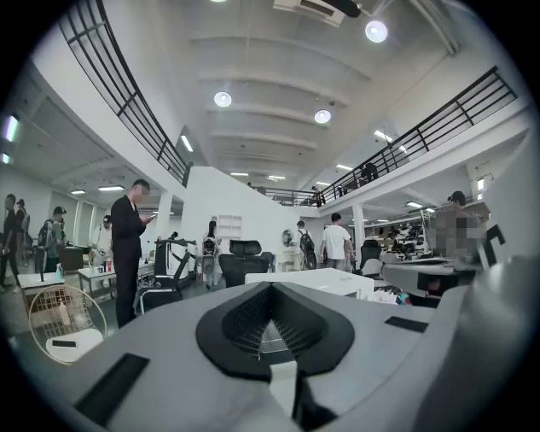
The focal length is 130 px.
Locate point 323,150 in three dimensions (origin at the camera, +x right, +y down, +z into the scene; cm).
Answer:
(283.8, -345.4, 605.8)

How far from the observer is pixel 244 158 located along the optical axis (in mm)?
7488

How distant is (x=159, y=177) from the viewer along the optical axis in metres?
2.592

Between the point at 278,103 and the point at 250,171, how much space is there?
502.9 centimetres

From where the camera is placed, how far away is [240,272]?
3.967 feet

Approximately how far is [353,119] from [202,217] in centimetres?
665.0

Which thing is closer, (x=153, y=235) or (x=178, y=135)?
(x=178, y=135)

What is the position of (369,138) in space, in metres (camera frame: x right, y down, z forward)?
(4.763, -3.693, 4.649)

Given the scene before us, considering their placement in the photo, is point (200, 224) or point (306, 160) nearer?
point (200, 224)

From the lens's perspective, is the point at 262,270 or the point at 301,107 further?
the point at 301,107

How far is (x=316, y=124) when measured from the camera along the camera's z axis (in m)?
5.080

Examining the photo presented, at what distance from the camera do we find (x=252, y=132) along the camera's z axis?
18.820ft

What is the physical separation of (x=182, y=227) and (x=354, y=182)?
21.453ft

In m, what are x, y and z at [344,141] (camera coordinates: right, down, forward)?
(3.156, -3.181, 4.556)

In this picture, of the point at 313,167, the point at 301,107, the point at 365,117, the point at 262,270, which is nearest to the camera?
the point at 262,270

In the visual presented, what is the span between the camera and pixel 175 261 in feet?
8.199

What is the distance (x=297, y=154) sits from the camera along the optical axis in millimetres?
7241

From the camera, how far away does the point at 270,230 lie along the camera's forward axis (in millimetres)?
4322

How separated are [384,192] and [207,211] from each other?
5474 millimetres

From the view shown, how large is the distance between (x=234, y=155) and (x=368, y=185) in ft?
23.147

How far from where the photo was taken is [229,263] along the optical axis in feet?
4.016

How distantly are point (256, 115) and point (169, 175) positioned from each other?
439.9cm

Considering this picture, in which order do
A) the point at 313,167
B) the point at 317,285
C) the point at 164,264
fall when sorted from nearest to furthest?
1. the point at 317,285
2. the point at 164,264
3. the point at 313,167
